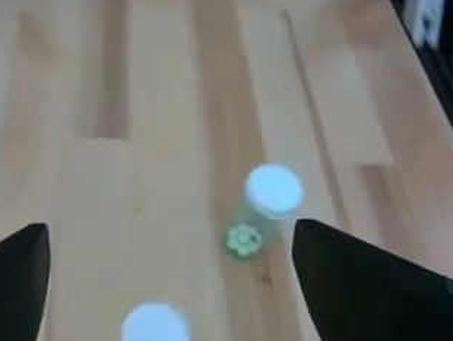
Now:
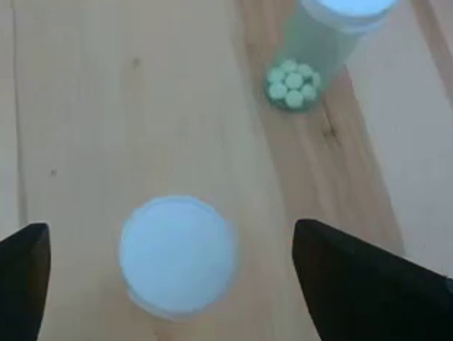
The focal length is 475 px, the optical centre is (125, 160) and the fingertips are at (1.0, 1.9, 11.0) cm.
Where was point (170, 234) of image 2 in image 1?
[154, 323]
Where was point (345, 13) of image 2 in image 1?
[269, 208]
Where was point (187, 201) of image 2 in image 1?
[165, 306]
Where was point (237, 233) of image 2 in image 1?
[194, 332]
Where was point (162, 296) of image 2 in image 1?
out of view
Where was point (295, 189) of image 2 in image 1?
[238, 311]
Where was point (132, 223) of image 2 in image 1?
[132, 313]
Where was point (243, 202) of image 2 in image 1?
[201, 315]
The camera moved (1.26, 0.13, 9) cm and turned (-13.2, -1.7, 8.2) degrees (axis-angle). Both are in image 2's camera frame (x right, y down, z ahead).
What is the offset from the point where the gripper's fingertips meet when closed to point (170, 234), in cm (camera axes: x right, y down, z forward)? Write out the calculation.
In image 1: (154, 323)
Lens distortion: small
With the camera's turn undone = (154, 323) rotated by (13.2, 1.7, -8.2) degrees = (181, 202)
Disparity in y = 202 - 234 = -32 px
Pixels from centre = 202 - 160 = 42 px
Depth = (focal length * move down - pixels from centre * move ahead) / disparity = (475 * 0.13 - 42 * 9) / (-32) = (61.75 - 378) / (-32) = -316.25 / (-32) = 9.9 cm
Right of the camera = (x - centre x) * depth / focal length = (170 - 125) * 9.9 / 475 = 0.9 cm
Down from the camera = (y - centre y) * depth / focal length = (234 - 160) * 9.9 / 475 = 1.5 cm
From the fingertips = (right, down, depth) - fingertips = (0.9, 1.5, 9.9) - (1.0, 1.9, 11.0) = (-0.1, -0.4, -1.1) cm
If I closed now, would that point be between the fingertips? yes
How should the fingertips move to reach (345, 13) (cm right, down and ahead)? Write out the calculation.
In image 1: (269, 208)
Lens distortion: small
With the camera's turn undone = (269, 208) rotated by (13.2, 1.7, -8.2) degrees = (283, 76)
Disparity in y = 76 - 13 = 63 px
Pixels from centre = 76 - 160 = -84 px
Depth = (focal length * move down - pixels from centre * move ahead) / disparity = (475 * 0.13 - (-84) * 9) / 63 = (61.75 - (-756)) / 63 = 817.75 / 63 = 13.0 cm
Right of the camera = (x - centre x) * depth / focal length = (345 - 125) * 13.0 / 475 = 6.0 cm
Down from the camera = (y - centre y) * depth / focal length = (13 - 160) * 13.0 / 475 = -4.0 cm
From the fingertips = (right, down, depth) - fingertips = (6.0, -4.0, 13.0) - (1.0, 1.9, 11.0) = (5.0, -5.9, 2.0) cm
If I closed now, would that point be between the fingertips? no
